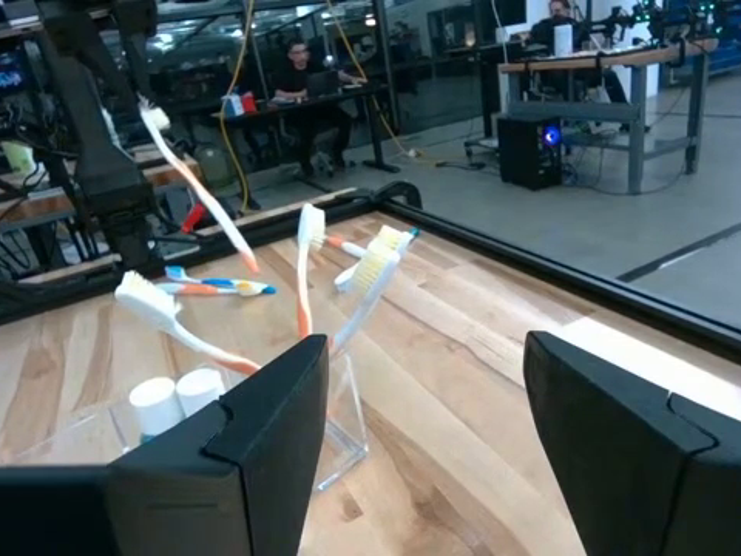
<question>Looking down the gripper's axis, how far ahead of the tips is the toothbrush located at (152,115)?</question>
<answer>31.0cm.</answer>
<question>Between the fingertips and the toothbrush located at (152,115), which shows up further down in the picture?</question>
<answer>The fingertips.</answer>
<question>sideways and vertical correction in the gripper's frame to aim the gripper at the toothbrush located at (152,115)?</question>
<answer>19.3cm to the left, 3.6cm up.</answer>
